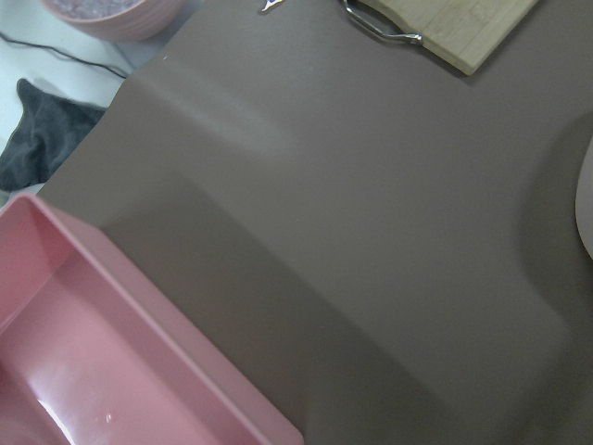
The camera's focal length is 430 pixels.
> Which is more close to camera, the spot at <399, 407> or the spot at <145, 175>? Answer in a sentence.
Between the spot at <399, 407> and the spot at <145, 175>, the lens is nearest to the spot at <399, 407>.
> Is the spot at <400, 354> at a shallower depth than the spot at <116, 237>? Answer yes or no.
yes
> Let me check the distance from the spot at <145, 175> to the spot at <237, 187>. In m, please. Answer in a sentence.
The actual distance between the spot at <145, 175> and the spot at <237, 187> is close to 0.102 m.
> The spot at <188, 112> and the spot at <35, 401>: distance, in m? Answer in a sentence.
Going straight from the spot at <188, 112> to the spot at <35, 401> covers 0.325 m.
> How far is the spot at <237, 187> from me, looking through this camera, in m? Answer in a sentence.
The picture puts the spot at <237, 187> at a depth of 0.434 m.
